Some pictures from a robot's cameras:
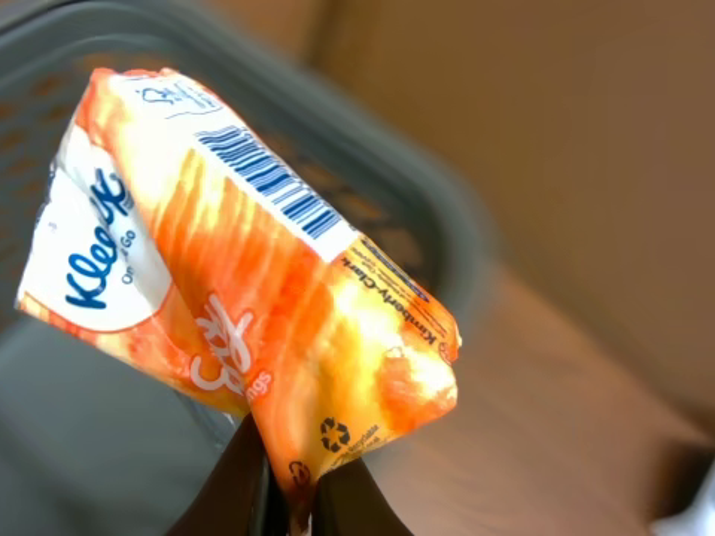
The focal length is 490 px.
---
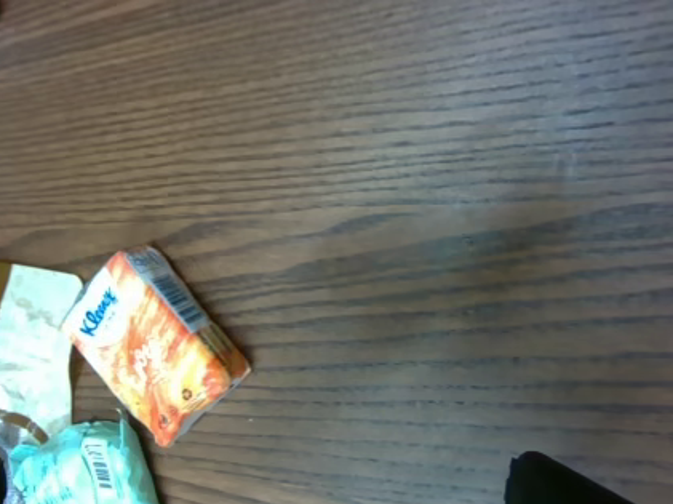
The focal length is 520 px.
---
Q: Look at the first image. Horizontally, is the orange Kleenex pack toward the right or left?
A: Left.
